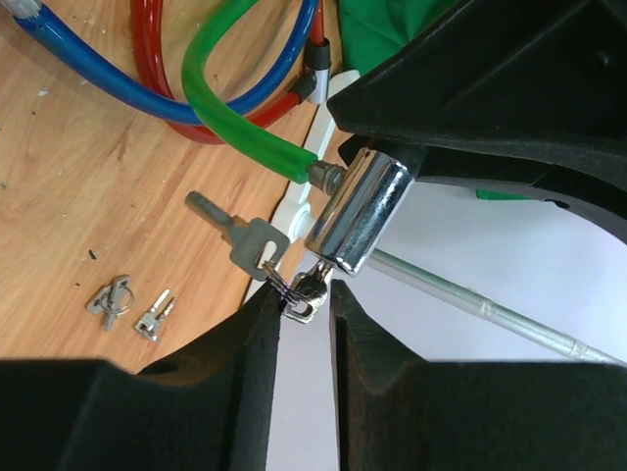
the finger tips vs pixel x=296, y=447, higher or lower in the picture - higher
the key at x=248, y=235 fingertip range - 3 centimetres
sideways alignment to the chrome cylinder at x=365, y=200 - 2 centimetres to the right
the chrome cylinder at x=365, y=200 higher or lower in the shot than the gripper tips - higher
